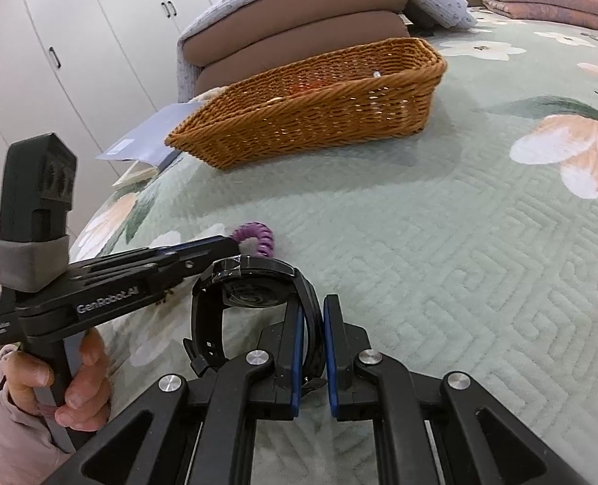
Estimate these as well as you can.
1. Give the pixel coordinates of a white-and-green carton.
I don't see the white-and-green carton anywhere in the frame.
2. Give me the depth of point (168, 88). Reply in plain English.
132.8 cm, roughly.
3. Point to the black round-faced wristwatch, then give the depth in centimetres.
(253, 289), 12.3 cm
